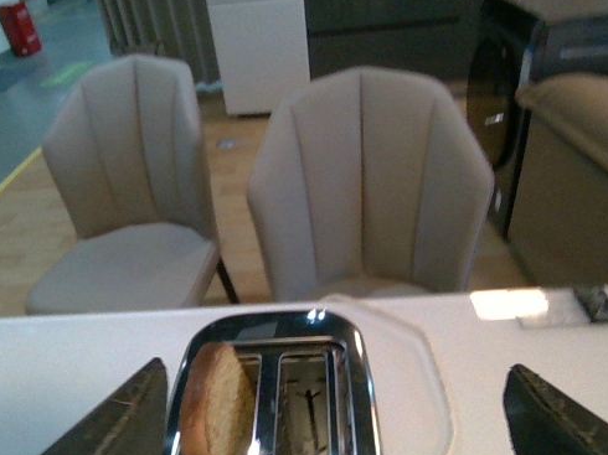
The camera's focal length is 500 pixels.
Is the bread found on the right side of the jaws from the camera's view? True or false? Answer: False
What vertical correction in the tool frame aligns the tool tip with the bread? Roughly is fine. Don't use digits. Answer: Down by eighteen centimetres
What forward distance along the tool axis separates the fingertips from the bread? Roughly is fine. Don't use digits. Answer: Sixteen centimetres
